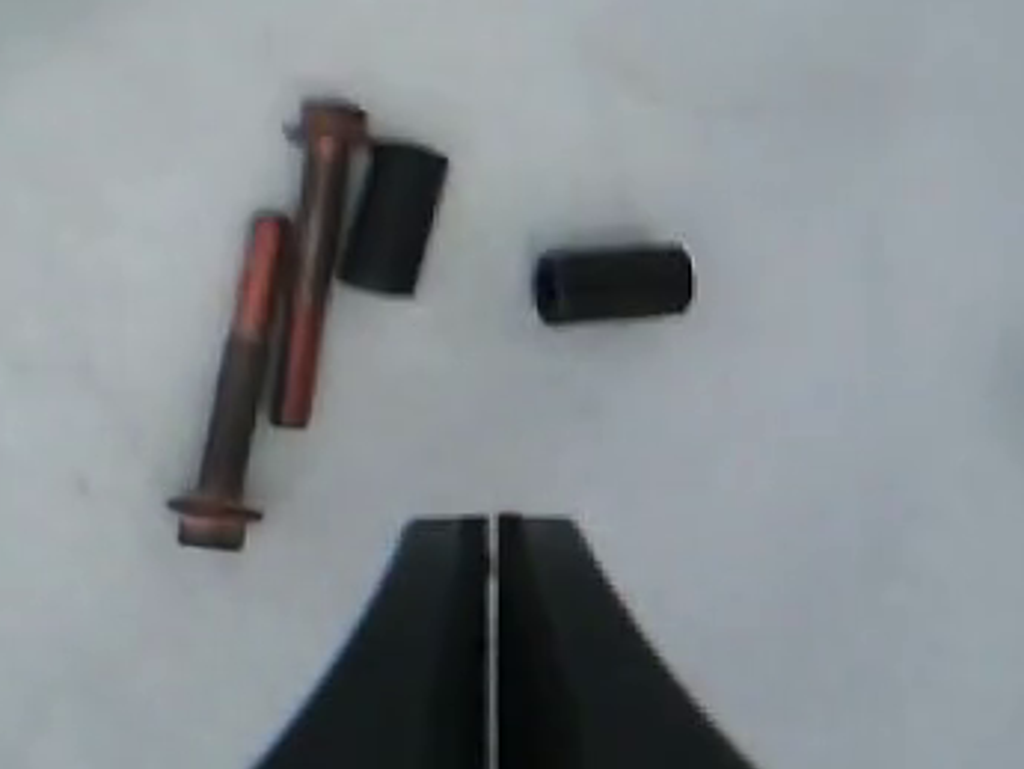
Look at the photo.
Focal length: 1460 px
For someone facing the lens head-on, which arm, left or right, could reach the bolt at [215, 509] without crossing their body? Answer in JSON.
Answer:
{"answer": "right"}
To reach the bolt at [215, 509] from the image centre, should the gripper move away from or towards the image's left edge? Answer in JSON.
Answer:
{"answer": "towards"}
